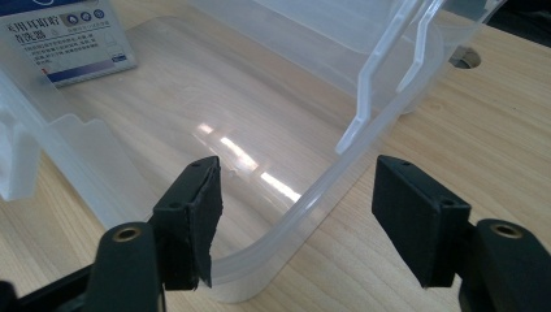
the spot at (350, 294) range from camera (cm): 17.3
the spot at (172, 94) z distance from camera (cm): 27.1
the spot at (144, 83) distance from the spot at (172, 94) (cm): 3.3
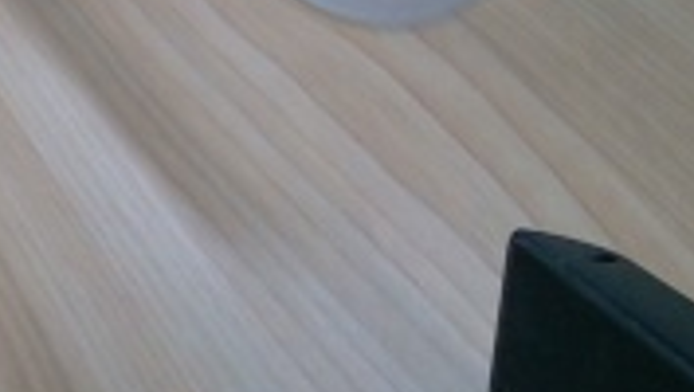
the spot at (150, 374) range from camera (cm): 14.5
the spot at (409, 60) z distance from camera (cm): 19.9
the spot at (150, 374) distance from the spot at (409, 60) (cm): 9.4
